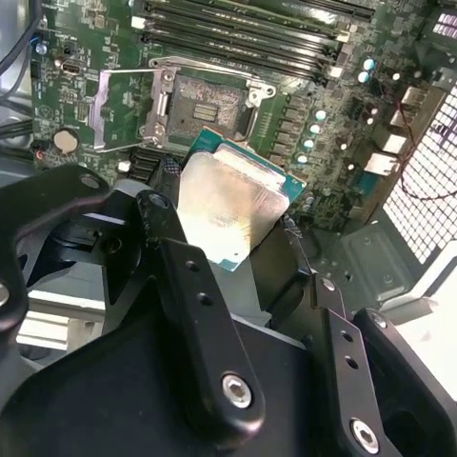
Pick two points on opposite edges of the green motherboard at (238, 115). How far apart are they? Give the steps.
Real span ≈ 29.3 cm
Opposite edges: (34, 115), (387, 115)
Span in the image = 387 - 34 = 353 px
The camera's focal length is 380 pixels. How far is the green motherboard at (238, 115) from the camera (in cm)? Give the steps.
Depth = focal length · real span / span in the image = 380 · 29.3 / 353 = 31.5 cm
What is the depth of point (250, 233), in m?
0.151
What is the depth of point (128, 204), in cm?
11.3
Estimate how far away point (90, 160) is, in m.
0.343
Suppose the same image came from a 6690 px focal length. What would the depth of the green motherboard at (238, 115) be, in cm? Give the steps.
Depth = focal length · real span / span in the image = 6690 · 29.3 / 353 = 555.3 cm
